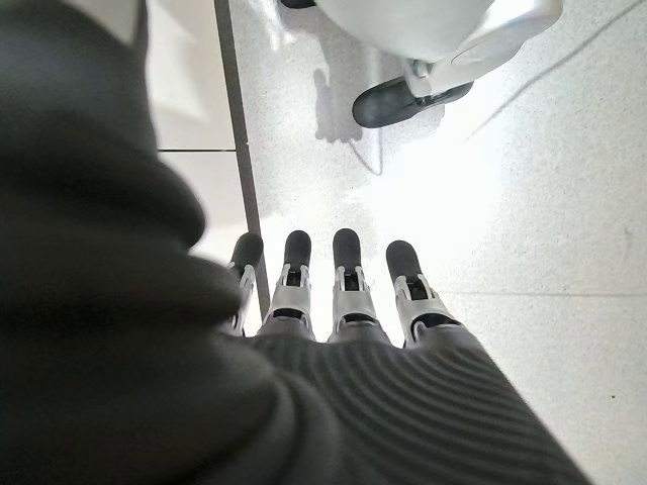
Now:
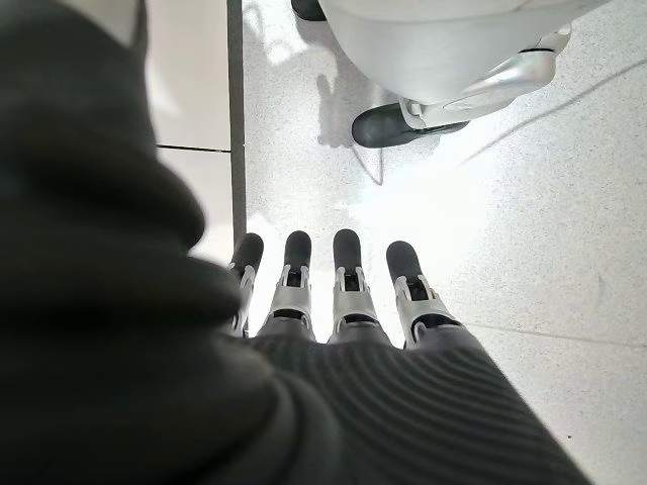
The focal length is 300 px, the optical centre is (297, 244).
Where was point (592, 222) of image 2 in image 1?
[612, 173]
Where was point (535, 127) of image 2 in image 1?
[540, 84]
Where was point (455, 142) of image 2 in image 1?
[461, 110]
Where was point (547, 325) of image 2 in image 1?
[577, 285]
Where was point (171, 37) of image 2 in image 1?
[165, 45]
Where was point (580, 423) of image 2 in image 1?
[622, 382]
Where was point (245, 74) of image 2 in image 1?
[240, 72]
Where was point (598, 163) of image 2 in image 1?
[610, 111]
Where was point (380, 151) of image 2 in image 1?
[383, 130]
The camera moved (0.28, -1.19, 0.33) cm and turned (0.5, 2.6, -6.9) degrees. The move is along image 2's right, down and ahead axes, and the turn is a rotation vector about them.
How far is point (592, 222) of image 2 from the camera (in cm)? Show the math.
In image 1: (612, 173)
Lens distortion: small
Corrected for the turn = (612, 173) rotated by (-0.5, -2.6, 6.9) degrees = (590, 215)
Shift in y = 215 − 222 = -7 px, too small to triangulate
Depth ≈ 43.9 cm
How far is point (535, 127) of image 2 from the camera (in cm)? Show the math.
In image 1: (540, 84)
Lens distortion: small
Corrected for the turn = (540, 84) rotated by (-0.5, -2.6, 6.9) degrees = (534, 121)
Shift in y = 121 − 127 = -6 px, too small to triangulate
Depth ≈ 43.1 cm
